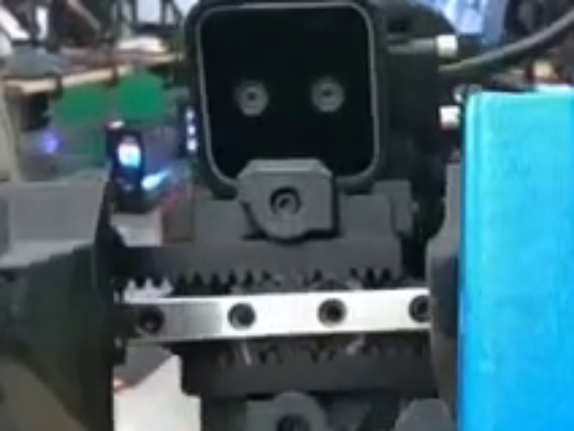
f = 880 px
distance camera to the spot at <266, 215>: 0.21m
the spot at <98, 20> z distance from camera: 5.74m
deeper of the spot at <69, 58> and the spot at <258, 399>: the spot at <69, 58>
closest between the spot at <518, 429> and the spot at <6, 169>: the spot at <518, 429>
